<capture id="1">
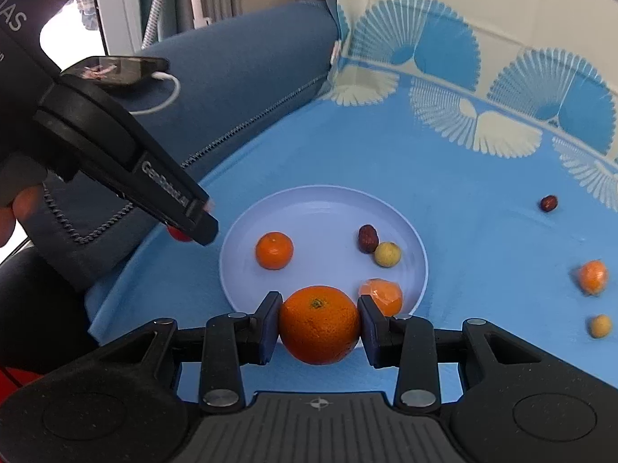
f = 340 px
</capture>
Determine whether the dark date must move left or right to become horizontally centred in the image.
Left
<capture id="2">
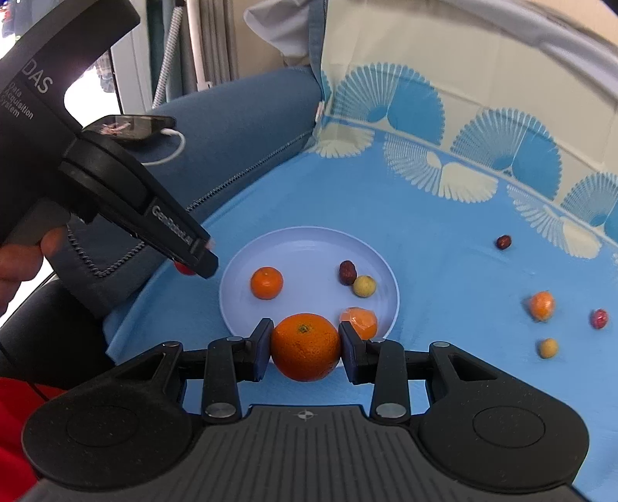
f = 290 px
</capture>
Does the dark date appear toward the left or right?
Right
